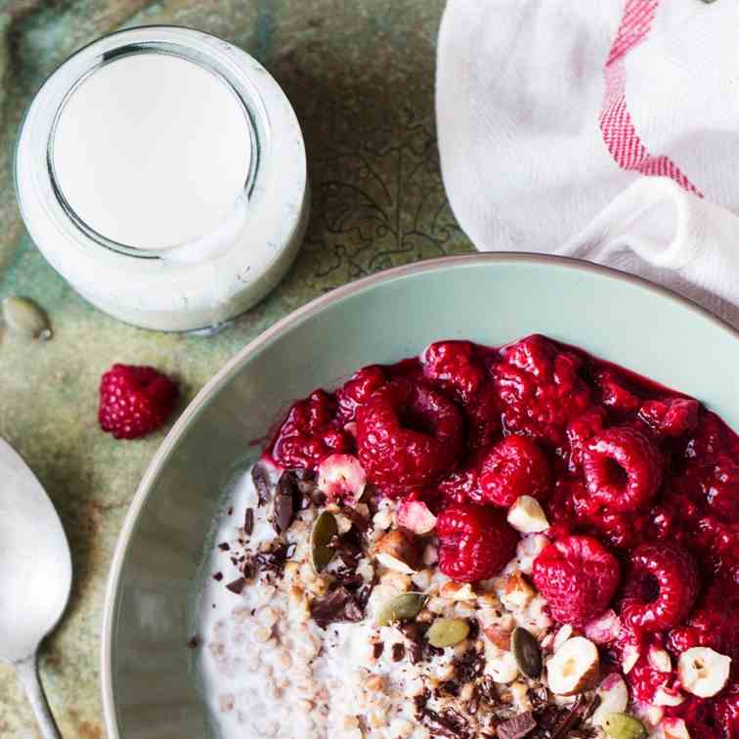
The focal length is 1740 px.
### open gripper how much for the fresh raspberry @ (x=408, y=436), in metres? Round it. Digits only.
0.03

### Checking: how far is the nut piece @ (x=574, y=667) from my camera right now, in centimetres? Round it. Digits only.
41

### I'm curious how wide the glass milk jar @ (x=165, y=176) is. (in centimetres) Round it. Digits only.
7

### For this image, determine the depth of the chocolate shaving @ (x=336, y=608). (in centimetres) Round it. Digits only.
42

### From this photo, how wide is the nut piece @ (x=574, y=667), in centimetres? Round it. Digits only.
1

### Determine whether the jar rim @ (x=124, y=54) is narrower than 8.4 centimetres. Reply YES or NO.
YES

